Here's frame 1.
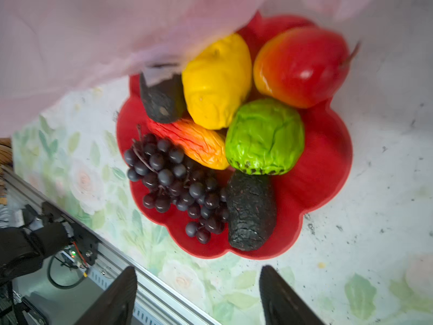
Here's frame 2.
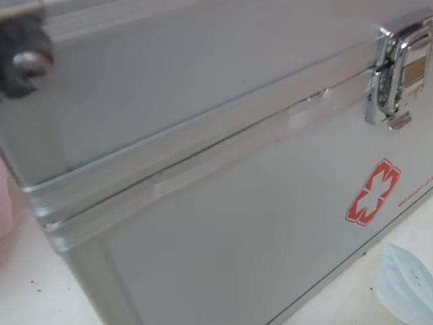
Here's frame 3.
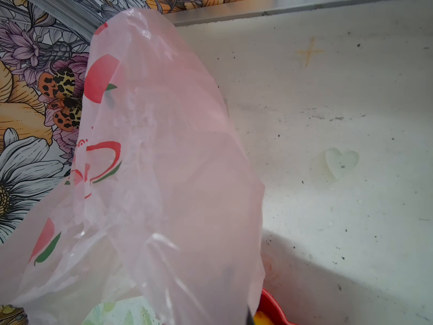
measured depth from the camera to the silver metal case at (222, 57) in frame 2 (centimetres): 10
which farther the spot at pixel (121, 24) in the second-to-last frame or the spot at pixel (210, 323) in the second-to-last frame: spot at pixel (210, 323) in the second-to-last frame
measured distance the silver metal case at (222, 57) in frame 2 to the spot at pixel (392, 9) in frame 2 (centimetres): 7
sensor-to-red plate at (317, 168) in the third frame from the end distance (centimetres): 18
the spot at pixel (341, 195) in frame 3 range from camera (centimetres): 20
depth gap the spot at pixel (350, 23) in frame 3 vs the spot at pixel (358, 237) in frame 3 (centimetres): 3
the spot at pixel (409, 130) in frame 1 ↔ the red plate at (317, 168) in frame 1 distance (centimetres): 9
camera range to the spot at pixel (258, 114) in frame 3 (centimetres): 26
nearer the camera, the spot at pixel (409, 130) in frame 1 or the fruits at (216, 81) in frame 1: fruits at (216, 81) in frame 1
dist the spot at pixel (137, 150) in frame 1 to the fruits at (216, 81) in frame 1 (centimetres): 11
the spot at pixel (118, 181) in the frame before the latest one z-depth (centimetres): 11
